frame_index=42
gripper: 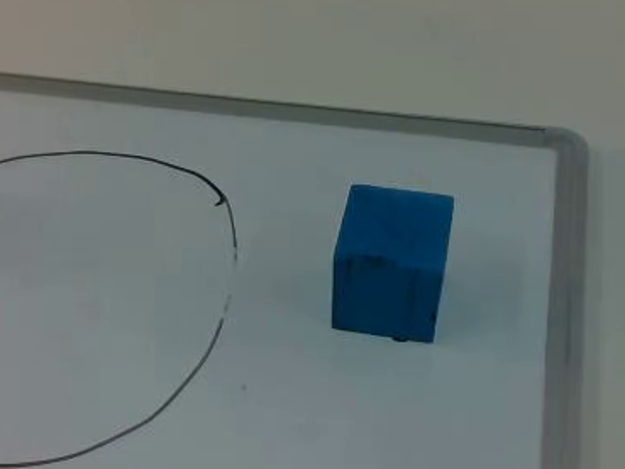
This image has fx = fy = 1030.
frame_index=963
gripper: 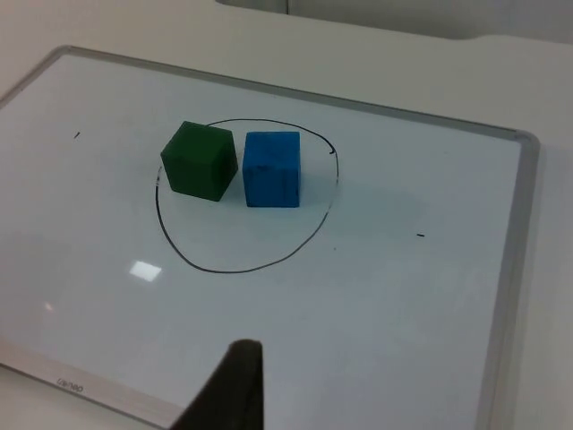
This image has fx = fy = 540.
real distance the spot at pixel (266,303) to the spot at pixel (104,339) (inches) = 5.1
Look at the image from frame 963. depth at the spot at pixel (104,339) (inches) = 16.9
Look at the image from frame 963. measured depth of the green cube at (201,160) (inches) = 19.1
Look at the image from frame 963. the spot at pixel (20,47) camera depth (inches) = 28.7
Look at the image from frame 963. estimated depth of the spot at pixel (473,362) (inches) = 16.0
